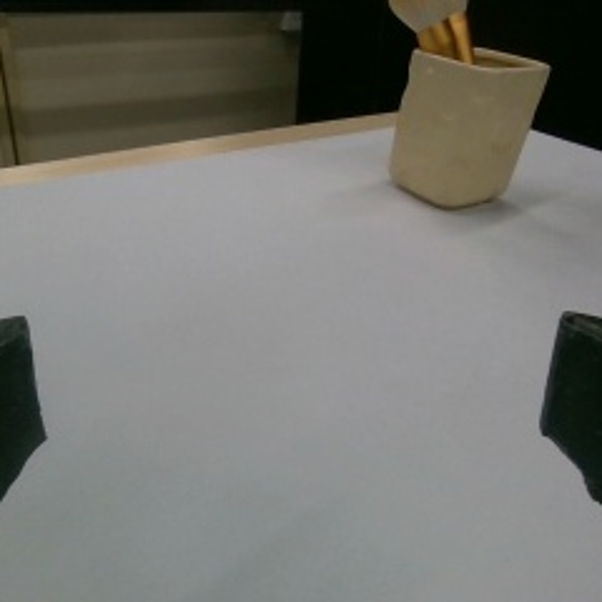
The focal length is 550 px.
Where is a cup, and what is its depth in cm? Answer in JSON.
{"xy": [462, 124], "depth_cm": 39.4}
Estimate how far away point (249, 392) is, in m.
0.248
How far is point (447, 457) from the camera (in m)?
0.222
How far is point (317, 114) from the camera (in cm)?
140.5
